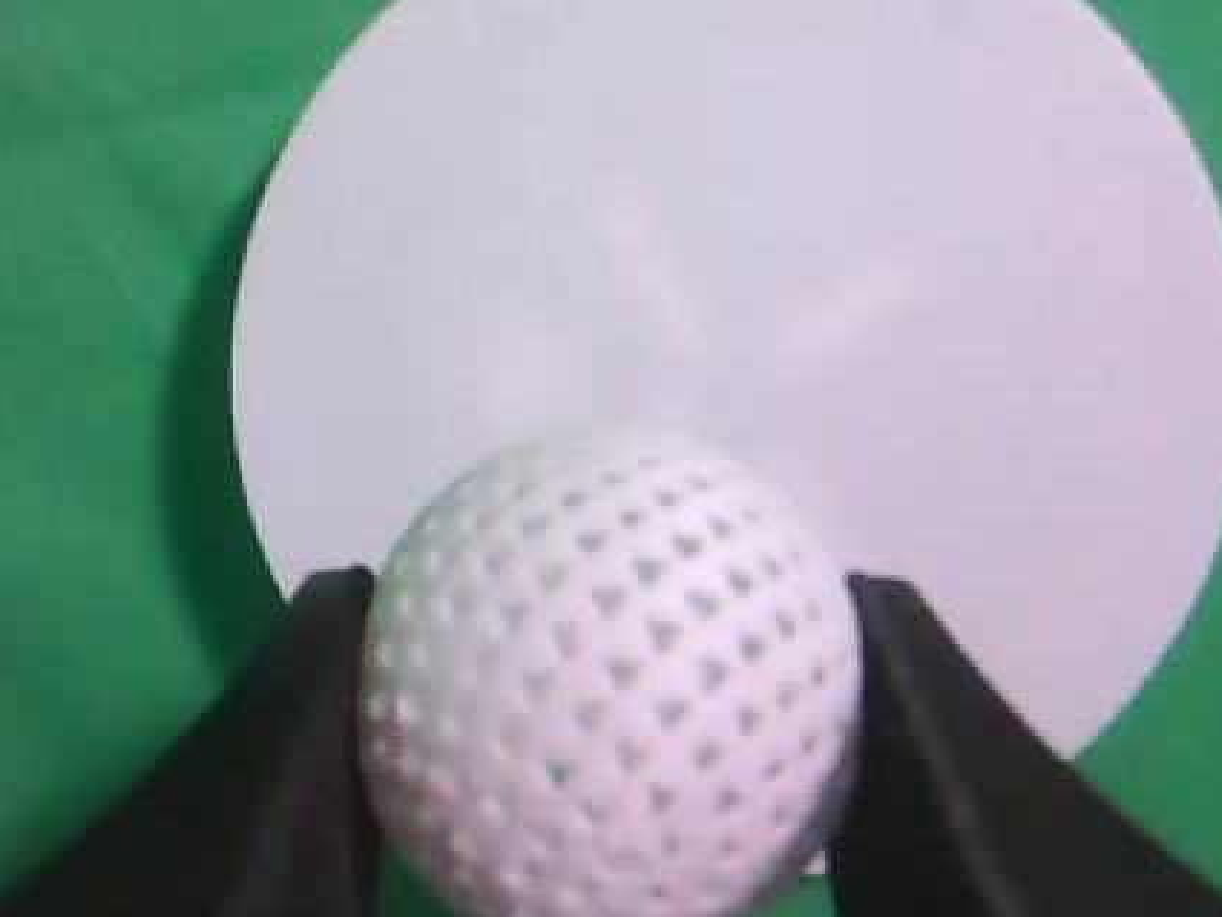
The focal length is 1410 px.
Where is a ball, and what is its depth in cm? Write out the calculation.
Position in the image: (613, 639)
Opposite edges: (360, 697), (858, 697)
Size in pixels = 858 − 360 = 498 px
Real size ≈ 3.5 cm
Depth = focal length × real size ÷ size in pixels = 1410 × 3.5 ÷ 498 = 9.9 cm
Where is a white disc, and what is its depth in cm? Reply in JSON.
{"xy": [760, 165], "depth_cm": 16.9}
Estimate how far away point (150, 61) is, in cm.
19.0
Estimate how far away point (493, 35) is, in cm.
17.0
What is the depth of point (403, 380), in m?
0.176
